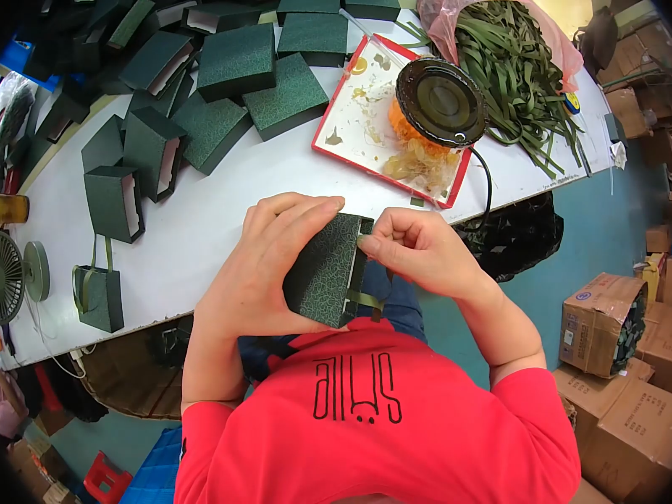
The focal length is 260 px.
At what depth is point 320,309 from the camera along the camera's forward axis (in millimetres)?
211

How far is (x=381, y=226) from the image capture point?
22.9 centimetres

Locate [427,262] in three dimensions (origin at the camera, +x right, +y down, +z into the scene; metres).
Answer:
(0.077, 0.009, 0.208)

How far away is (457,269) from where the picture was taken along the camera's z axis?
0.21 m

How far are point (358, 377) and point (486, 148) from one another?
1.190 feet

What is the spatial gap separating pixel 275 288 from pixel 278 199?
0.07m

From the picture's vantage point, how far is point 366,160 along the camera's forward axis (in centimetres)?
30.5

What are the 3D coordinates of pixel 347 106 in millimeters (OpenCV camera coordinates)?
(13, -187, 293)

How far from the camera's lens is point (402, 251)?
21.2 cm

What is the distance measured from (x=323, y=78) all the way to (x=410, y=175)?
0.18 meters

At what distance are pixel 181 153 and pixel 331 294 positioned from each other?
0.24m

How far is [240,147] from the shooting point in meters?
0.29

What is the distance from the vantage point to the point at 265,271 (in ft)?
0.61

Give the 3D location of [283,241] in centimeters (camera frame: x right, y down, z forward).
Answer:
(-3.7, -0.7, 17.6)

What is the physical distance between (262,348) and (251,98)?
393mm

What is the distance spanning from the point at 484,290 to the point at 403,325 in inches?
9.53

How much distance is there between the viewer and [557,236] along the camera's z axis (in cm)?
66.0

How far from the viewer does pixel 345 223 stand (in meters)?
0.20
